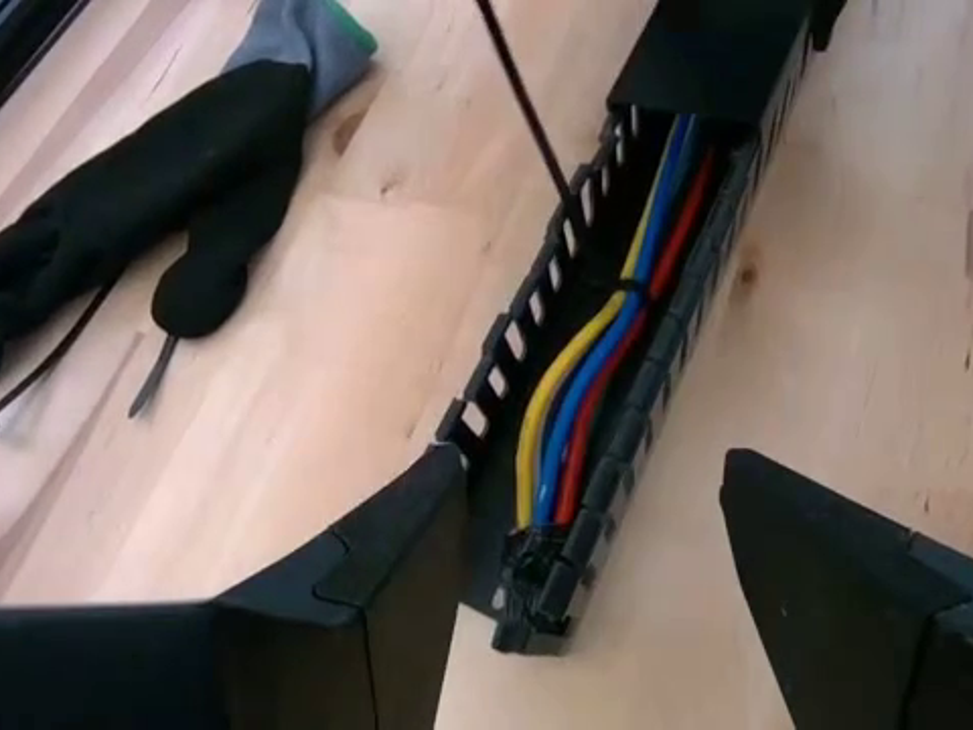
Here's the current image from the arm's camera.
Prompt: What translation of the gripper, in its own frame, lands the fingertips on the smooth black lid seen at column 700, row 59? [metres]
Response: 0.039 to the right, 0.078 up, 0.132 forward

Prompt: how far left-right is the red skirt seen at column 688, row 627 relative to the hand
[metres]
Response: not found

